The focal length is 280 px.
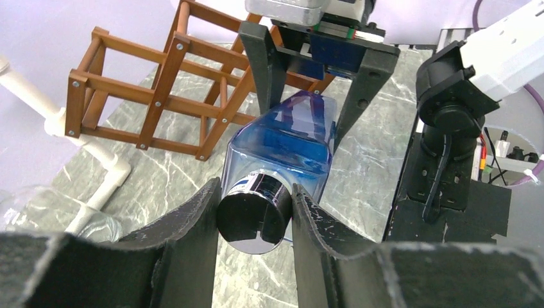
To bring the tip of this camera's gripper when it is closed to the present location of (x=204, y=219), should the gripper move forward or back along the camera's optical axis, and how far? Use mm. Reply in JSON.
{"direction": "back", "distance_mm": 51}

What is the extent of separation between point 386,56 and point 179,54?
0.889 feet

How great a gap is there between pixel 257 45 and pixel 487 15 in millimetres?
539

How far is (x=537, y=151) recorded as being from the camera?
14.34 inches

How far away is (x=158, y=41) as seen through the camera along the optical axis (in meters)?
0.805

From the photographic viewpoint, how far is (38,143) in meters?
0.606

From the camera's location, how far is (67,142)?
65.1 cm

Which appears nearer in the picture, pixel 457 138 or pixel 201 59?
pixel 457 138

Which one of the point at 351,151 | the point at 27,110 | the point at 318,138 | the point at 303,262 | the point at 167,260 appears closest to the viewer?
the point at 167,260

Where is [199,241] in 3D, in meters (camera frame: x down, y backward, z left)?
(0.028, -0.090, 0.023)

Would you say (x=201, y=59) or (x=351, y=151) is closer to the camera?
(x=351, y=151)

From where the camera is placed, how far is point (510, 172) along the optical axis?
35.8cm

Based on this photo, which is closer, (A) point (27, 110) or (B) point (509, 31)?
(B) point (509, 31)

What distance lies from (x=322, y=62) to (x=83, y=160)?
0.646 metres

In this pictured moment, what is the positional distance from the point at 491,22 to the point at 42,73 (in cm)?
91.4

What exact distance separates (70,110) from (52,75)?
1.014 feet

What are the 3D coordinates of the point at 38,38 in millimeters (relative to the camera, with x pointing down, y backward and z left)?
(-248, -578, 491)

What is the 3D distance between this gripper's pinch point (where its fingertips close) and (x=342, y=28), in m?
0.120

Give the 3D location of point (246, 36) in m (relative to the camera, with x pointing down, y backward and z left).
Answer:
(-0.085, -0.197, 0.018)

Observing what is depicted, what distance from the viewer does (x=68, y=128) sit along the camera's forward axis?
42.5cm

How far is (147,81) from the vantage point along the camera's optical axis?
0.773 m

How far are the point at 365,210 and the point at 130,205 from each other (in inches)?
16.58

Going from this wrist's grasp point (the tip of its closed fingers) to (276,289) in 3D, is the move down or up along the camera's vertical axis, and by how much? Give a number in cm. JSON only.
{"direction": "down", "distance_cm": 15.9}

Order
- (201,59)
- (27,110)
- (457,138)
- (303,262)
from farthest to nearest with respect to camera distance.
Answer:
(201,59), (27,110), (457,138), (303,262)

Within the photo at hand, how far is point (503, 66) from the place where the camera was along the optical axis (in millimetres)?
258

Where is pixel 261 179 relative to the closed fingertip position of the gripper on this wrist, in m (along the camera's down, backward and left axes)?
(-0.006, 0.017, -0.001)

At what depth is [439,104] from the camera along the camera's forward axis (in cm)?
30.4
